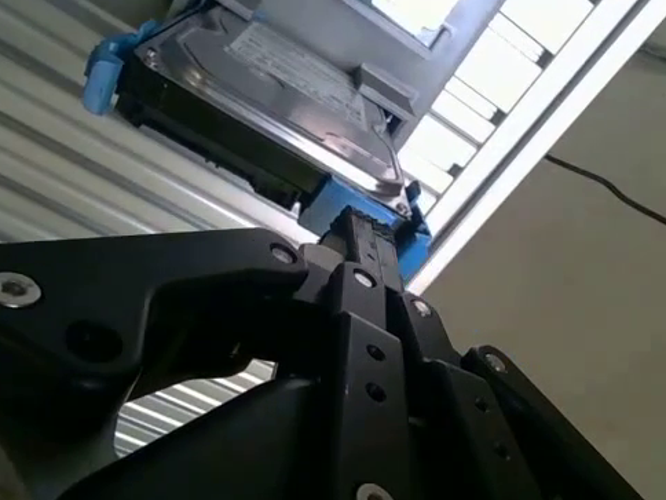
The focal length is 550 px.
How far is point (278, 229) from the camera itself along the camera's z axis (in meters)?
0.360

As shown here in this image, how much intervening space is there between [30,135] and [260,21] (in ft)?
0.531

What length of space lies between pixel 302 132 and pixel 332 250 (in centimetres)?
4.8

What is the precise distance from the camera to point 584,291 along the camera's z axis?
1.281 m

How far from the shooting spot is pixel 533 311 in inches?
53.62

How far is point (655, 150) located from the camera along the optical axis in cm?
83.6

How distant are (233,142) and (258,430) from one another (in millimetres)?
107

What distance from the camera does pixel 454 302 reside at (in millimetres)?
1365

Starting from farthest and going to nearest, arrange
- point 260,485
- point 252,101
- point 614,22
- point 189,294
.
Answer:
point 614,22
point 252,101
point 189,294
point 260,485

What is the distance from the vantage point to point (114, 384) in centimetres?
6.9

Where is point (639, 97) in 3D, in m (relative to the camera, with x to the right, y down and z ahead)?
(0.448, -0.223, 0.790)

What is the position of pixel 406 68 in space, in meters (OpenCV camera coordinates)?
(0.040, -0.098, 0.296)

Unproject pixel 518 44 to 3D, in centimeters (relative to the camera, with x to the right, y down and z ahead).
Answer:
(10.2, -11.2, 29.8)

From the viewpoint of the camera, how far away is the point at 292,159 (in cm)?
16.8

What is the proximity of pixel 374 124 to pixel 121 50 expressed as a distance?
109mm

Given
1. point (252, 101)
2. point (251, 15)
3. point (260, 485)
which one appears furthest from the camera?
point (251, 15)

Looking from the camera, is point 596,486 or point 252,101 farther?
point 252,101

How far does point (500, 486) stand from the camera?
0.075 metres

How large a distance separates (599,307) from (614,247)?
0.536 ft

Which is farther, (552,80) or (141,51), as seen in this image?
(552,80)

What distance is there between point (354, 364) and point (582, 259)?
1299 millimetres

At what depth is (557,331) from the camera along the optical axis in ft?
4.387

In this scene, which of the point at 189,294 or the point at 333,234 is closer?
the point at 189,294
